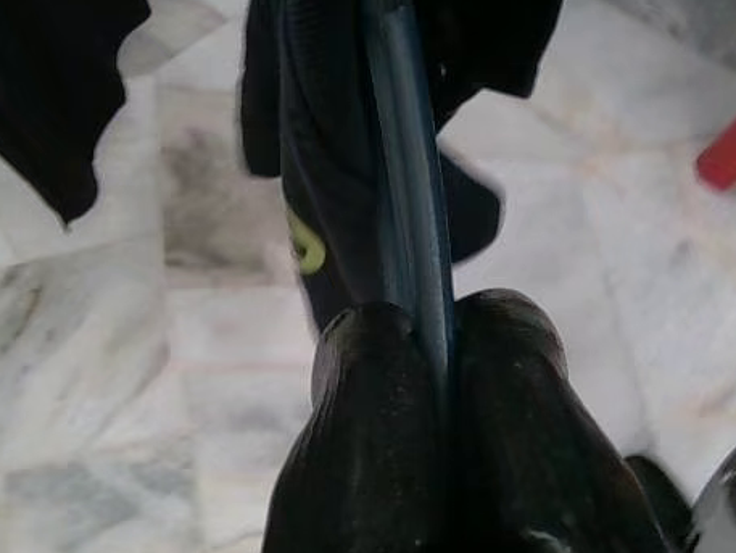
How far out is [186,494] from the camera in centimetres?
83.1

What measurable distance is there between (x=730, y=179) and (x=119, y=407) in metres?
0.908

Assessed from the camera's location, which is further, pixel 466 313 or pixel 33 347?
pixel 33 347

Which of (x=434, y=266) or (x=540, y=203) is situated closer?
(x=434, y=266)

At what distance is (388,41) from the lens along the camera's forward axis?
0.326 feet

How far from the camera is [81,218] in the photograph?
986 mm

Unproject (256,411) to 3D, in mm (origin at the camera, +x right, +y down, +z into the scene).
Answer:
(-145, 179, 860)

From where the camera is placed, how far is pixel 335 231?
12.8 cm

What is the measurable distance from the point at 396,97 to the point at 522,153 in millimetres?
927

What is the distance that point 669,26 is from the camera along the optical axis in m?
1.052

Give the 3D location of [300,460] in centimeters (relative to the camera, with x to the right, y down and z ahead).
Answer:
(-0.7, 1.8, 6.4)

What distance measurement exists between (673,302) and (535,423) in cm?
90.3

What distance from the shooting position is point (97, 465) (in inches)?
33.64

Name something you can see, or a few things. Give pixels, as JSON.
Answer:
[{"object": "dark hanger", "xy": [403, 176]}]

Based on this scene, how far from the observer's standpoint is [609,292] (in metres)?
0.892

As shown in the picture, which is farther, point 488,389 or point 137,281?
point 137,281

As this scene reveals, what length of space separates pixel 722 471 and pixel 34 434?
819 mm

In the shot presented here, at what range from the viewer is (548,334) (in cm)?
7.7
